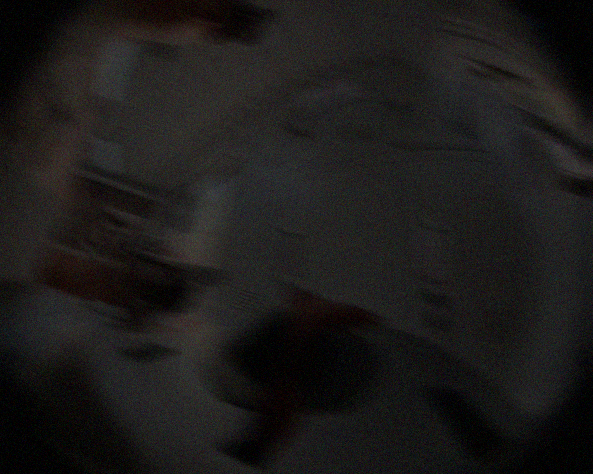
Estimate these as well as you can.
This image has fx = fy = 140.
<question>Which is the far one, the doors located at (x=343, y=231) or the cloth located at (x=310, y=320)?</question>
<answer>the doors</answer>
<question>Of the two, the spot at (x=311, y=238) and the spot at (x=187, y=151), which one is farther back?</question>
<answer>the spot at (x=187, y=151)</answer>
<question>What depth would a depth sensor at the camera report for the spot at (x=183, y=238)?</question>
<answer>approximately 48.9 inches</answer>
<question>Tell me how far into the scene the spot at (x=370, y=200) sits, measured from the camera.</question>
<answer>approximately 10.4 inches</answer>
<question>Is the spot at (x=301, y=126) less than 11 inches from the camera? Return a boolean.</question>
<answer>false</answer>
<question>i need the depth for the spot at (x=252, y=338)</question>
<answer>approximately 2.5 inches</answer>
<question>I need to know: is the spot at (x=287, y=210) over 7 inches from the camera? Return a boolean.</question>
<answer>true</answer>
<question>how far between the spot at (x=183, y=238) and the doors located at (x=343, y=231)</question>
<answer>approximately 63.4 inches</answer>
